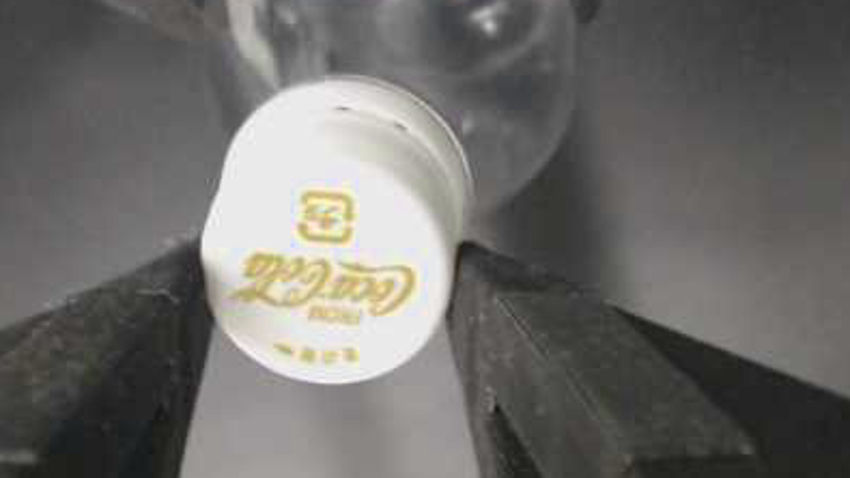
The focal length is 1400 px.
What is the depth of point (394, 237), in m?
0.154
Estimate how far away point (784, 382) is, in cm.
10.3
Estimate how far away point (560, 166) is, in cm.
34.9
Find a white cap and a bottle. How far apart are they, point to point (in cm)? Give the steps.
White cap: at (332, 235), depth: about 15.5 cm
Bottle: at (390, 13), depth: about 20.7 cm
Offset in the image plane: about 3.4 cm
Depth offset = 20.7 - 15.5 = 5.2 cm
Distance = sqrt(offset in the image plane^2 + depth offset^2) = sqrt(3.4^2 + 5.2^2) = 6.2 cm
